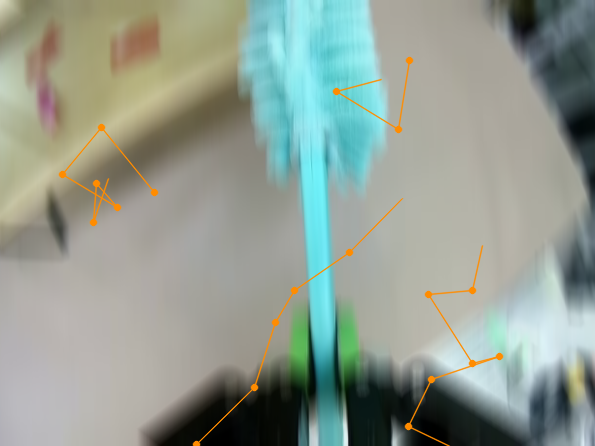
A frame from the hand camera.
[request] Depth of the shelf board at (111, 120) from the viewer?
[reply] Around 26.5 centimetres.
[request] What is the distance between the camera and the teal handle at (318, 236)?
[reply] Maybe 12.9 centimetres.
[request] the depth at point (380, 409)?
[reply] I'd say 8.3 centimetres.
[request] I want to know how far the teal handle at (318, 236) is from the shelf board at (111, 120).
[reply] I'd say 23.5 centimetres.
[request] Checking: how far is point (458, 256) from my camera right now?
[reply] 46.7 centimetres or so.
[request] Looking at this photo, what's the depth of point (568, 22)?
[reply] I'd say 98.0 centimetres.
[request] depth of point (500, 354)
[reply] Roughly 60.6 centimetres from the viewpoint.
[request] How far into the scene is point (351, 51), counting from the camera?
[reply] Approximately 12.1 centimetres.
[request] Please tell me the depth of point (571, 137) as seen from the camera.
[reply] About 131.2 centimetres from the camera.
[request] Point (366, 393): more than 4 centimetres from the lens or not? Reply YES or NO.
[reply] YES
